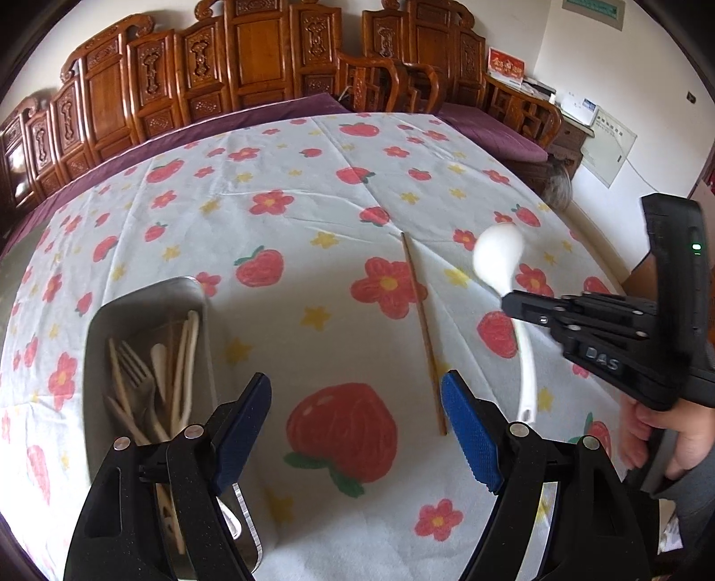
3D distance between the table located at [313, 188] and the spot at [128, 388]: 312 mm
distance camera to the table located at [313, 188]: 335 mm
the spot at [315, 280] z distance from camera: 252 mm
the spot at [537, 311] distance from viewpoint: 161 mm
